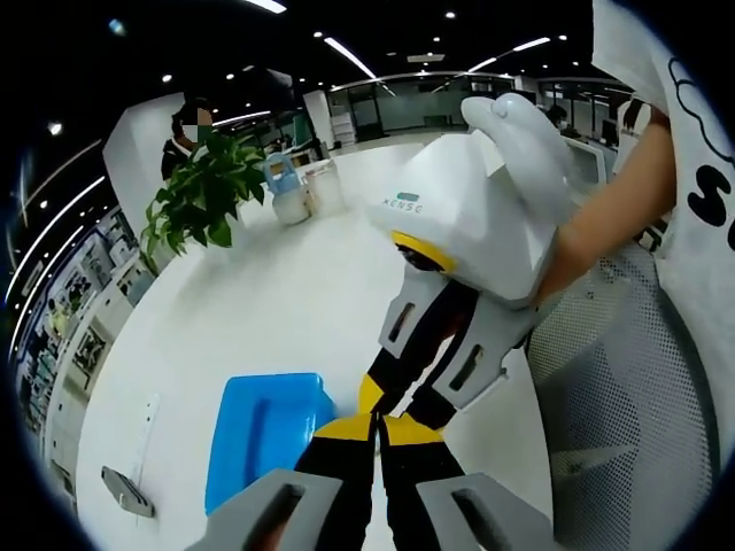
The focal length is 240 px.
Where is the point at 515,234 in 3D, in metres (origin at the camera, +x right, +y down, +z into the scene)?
(0.047, -0.021, 0.073)

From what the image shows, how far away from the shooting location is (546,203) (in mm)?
62

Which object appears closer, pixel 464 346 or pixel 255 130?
pixel 464 346

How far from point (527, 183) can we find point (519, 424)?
0.222 meters

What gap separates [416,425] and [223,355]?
1.161 ft

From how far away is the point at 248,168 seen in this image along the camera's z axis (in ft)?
1.432

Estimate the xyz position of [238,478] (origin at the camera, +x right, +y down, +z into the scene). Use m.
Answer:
(-0.150, 0.194, 0.168)

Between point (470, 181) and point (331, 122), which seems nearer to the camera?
point (470, 181)

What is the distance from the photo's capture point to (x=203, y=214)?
0.405 meters

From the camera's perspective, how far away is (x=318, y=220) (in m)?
0.593

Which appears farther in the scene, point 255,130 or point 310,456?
point 255,130

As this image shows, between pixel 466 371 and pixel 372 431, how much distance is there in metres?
0.057

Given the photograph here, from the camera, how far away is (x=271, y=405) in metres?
0.247

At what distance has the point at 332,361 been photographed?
0.284 meters

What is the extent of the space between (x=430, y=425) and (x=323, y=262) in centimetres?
37.5

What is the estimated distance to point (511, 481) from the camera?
14.5cm

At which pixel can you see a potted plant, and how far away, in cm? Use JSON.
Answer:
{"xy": [201, 189], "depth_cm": 35.5}

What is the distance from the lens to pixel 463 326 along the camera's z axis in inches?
4.87
